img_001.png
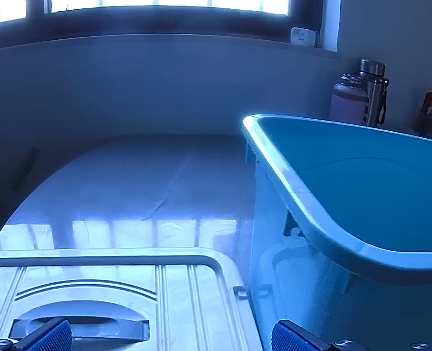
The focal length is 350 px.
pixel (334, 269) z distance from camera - 152 millimeters
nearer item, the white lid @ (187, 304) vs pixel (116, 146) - the white lid @ (187, 304)
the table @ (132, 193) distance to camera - 531 millimeters
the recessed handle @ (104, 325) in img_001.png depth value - 272 millimeters
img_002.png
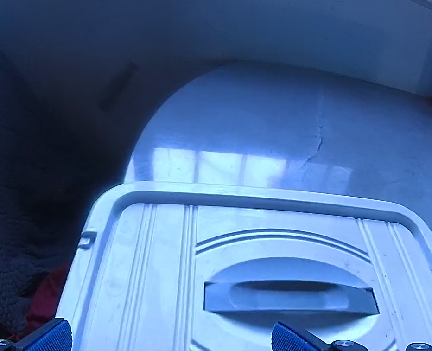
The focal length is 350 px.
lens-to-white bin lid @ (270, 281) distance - 229 millimeters
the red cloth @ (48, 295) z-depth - 498 millimeters
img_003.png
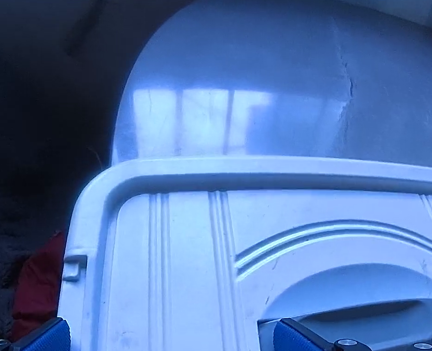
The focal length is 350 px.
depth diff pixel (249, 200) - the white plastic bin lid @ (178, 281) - 37 millimeters
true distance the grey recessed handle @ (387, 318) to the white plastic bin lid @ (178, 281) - 105 millimeters
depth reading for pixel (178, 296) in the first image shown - 317 millimeters
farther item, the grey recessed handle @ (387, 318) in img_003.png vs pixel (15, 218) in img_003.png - pixel (15, 218) in img_003.png
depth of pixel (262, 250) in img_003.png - 166 millimeters
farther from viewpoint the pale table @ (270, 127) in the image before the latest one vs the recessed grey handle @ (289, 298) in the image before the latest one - the pale table
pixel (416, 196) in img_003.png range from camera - 210 millimeters
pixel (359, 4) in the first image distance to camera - 738 millimeters
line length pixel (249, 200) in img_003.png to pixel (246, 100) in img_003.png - 117 millimeters
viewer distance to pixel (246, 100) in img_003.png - 277 millimeters
